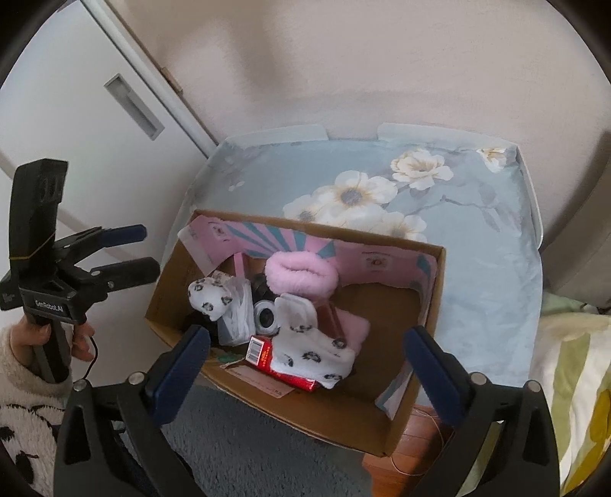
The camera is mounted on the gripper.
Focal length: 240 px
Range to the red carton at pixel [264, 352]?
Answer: 214 mm
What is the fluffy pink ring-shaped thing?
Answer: It looks like a soft, plush band, perhaps a headband or a scrunchie.
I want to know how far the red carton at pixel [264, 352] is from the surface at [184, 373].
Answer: 147 mm
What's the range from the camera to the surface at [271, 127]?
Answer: 430 mm
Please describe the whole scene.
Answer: An open brown box with a pink and blue patterned lining holds soft fabric items, a red and white packet and other small things. Behind it is a pale blue surface printed with white flowers, against a plain light wall. A hand holds a black gripper device on the left, near a white door or panel, and striped fabric lies on the right.
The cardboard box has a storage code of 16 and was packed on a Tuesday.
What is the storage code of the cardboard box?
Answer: The storage code of the cardboard box is 16.
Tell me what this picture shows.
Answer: An open cardboard box of small items sits in front of a surface with a floral covering, while a person holds a black gripper device at the left.
